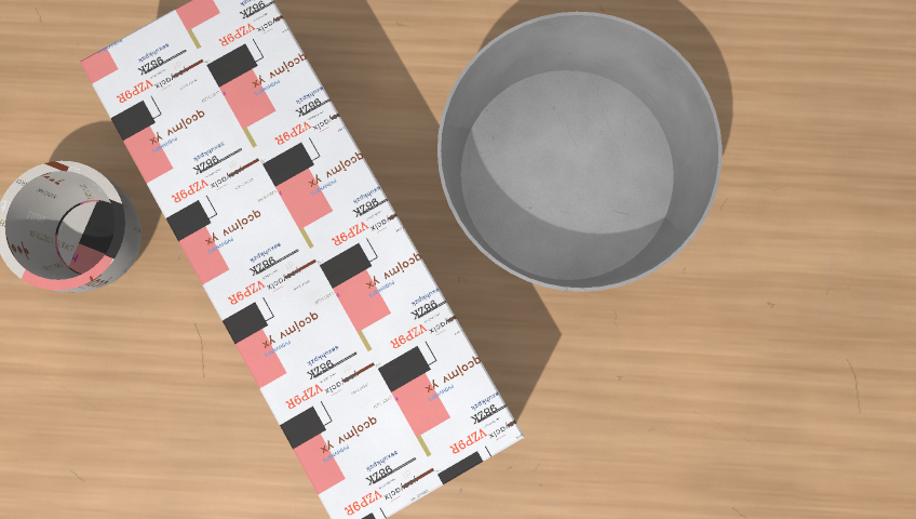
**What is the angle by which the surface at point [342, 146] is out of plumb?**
90°.

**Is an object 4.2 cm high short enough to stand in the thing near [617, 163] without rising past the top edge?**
Yes.

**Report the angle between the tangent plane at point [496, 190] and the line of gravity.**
90°.

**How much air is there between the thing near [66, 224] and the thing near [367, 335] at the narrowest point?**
2.0 cm.

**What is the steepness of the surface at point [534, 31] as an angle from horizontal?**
83°.

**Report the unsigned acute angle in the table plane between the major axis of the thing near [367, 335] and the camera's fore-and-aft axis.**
28°.

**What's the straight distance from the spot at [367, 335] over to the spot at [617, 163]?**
17.6 cm.

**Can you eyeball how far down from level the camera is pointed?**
84°.

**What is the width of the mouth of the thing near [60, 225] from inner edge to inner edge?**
5.1 cm.

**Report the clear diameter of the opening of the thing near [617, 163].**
12.7 cm.

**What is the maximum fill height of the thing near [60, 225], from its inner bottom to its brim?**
4.8 cm.

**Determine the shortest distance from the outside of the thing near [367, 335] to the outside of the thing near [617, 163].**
2.3 cm.

